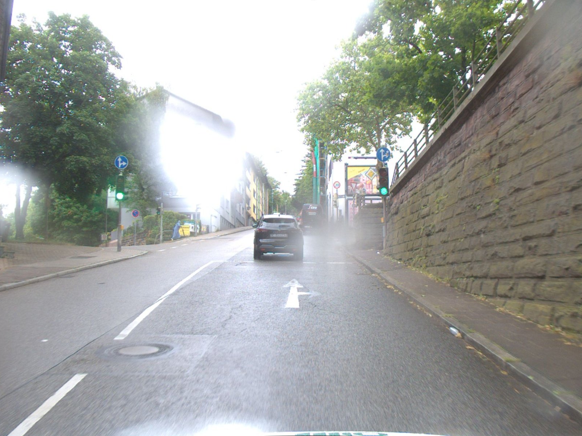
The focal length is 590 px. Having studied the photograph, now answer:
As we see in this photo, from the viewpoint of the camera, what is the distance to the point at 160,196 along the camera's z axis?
56.1m

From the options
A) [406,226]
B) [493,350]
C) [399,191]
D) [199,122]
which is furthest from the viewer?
[199,122]

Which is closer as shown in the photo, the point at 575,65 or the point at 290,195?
the point at 575,65

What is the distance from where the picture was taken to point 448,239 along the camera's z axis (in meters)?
13.7

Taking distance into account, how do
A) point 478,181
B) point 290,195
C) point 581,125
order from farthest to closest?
point 290,195, point 478,181, point 581,125

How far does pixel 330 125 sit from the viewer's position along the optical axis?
27854mm

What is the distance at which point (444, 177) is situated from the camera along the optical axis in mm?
15178

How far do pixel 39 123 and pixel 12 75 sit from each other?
8.54 ft

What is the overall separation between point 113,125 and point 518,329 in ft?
102

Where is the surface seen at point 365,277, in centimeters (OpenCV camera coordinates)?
(196, 149, 1551)

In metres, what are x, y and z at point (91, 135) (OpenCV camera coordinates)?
(-10.30, -4.06, 30.71)

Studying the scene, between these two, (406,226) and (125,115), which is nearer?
(406,226)

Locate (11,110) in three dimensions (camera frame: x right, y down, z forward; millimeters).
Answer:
(-13844, -5061, 29609)

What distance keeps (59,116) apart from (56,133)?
3373 millimetres

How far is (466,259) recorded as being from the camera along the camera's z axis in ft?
39.0

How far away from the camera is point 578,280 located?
720cm

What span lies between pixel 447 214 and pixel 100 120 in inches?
886

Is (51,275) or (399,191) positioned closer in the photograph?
(51,275)

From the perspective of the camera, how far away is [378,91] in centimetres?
1993

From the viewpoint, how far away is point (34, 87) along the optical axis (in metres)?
29.6

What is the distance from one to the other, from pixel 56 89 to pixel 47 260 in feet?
40.4

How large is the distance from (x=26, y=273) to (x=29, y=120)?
53.4ft

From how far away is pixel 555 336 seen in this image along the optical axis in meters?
7.17
